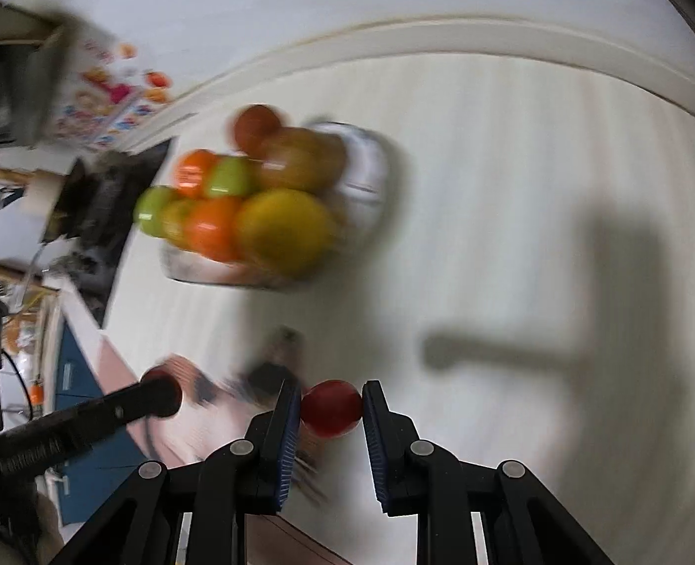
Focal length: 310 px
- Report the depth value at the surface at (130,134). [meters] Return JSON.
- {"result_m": 0.626}
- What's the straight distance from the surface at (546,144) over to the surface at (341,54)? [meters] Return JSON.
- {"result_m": 0.269}
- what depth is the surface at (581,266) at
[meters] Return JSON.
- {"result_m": 0.157}
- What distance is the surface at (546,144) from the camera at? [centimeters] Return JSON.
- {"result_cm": 18.8}
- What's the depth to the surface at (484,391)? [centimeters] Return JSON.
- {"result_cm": 16.5}
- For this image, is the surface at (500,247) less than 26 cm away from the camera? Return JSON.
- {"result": true}
